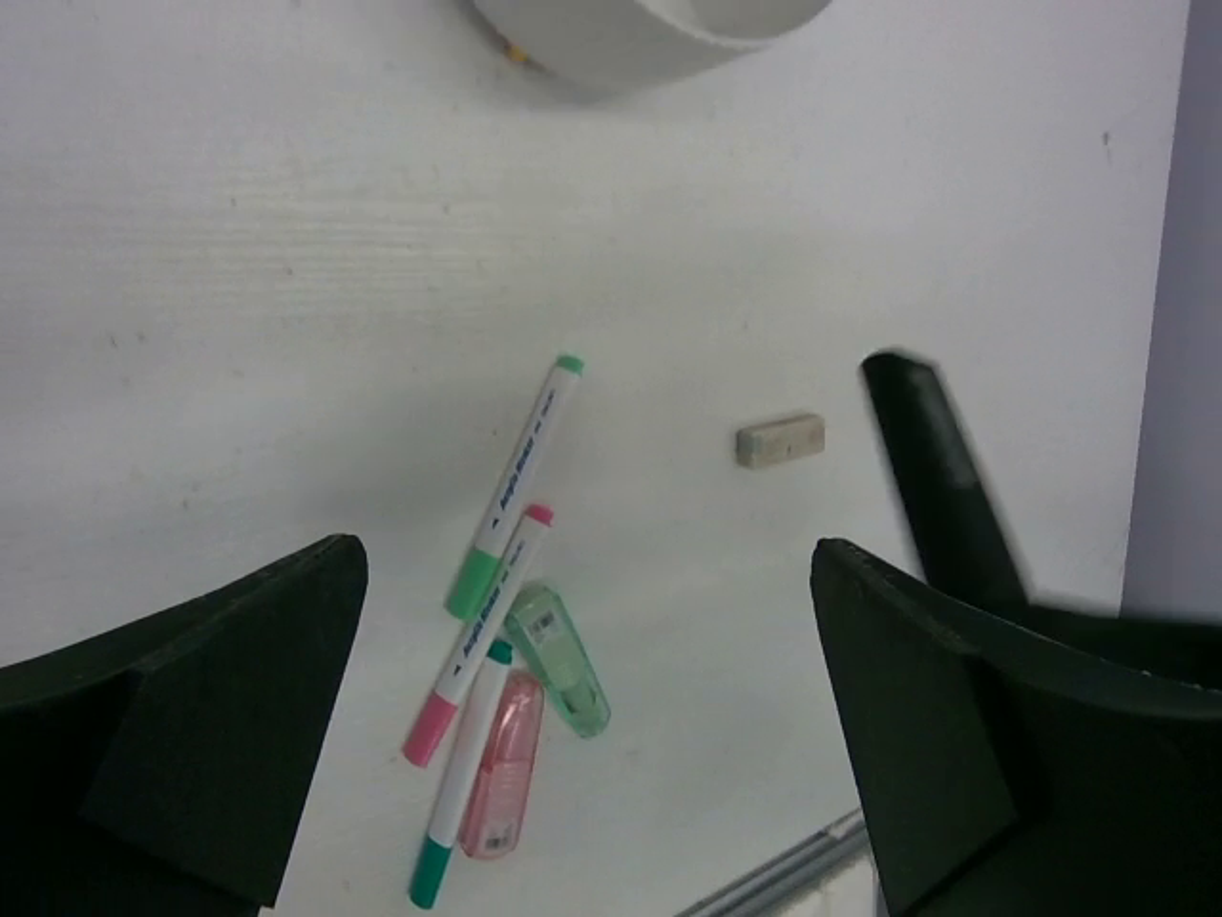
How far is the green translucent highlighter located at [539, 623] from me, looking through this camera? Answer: The green translucent highlighter located at [539, 623] sits about 33.6 cm away.
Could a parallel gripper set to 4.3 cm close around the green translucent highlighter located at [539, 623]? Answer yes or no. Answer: yes
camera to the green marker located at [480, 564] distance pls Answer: I'd say 32.0 cm.
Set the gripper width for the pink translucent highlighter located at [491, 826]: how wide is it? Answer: I'd put it at 2.2 cm.
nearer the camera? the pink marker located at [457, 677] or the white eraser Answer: Should be the pink marker.
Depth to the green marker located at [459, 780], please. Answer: It's roughly 33.3 cm from the lens.
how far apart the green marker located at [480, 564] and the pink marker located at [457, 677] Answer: ~5.1 cm
